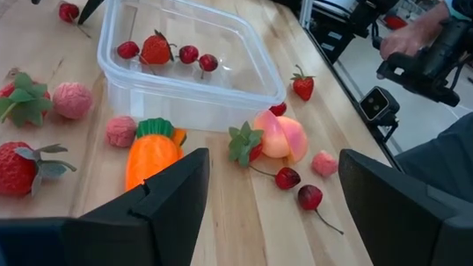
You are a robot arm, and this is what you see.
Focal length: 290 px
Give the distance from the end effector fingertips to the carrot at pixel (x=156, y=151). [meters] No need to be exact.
The Euclidean distance from the gripper fingertips to the carrot at pixel (x=156, y=151) is 0.12 m.

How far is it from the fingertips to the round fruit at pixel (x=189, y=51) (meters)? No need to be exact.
Distance from the fingertips to the round fruit at pixel (x=189, y=51): 0.27 m.

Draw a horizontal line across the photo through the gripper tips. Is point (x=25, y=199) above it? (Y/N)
N.

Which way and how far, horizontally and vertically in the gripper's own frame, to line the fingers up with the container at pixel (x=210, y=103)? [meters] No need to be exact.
The alignment correction needed for the container at pixel (x=210, y=103) in gripper coordinates is 0.05 m to the left and 0.03 m down.

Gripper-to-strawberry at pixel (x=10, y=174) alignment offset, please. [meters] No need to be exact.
Before approaching the strawberry at pixel (x=10, y=174), the arm must first move 0.15 m to the left and 0.04 m down.

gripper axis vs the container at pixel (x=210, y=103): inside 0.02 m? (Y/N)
N

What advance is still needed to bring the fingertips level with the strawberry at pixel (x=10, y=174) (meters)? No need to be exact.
Only counting the approach direction, the strawberry at pixel (x=10, y=174) is forward of the fingertip plane by 0.05 m.

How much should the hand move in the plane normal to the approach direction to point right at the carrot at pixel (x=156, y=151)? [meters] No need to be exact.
The in-plane displacement from the gripper axis to the carrot at pixel (x=156, y=151) amounts to 0.08 m to the left and 0.04 m down.

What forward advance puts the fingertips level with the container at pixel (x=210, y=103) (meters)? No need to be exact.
Ignoring sideways offset, the container at pixel (x=210, y=103) is ahead of the fingertips along the gripper's axis by 0.15 m.

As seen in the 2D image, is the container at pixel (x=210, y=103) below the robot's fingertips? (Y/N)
N.

